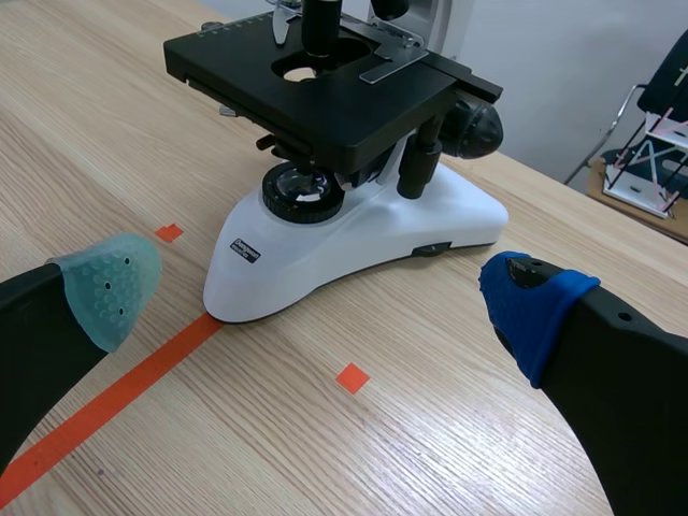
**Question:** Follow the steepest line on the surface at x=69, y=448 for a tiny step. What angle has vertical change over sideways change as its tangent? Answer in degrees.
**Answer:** roughly 0°

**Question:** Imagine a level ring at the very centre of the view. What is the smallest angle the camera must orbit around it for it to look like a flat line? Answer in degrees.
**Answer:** roughly 49°

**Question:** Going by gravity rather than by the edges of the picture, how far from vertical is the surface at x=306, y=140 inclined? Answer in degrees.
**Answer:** roughly 7°

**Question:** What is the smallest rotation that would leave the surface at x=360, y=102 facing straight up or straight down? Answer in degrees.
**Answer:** roughly 0°

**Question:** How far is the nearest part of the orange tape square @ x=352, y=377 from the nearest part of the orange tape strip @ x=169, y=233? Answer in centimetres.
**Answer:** roughly 19.8 cm

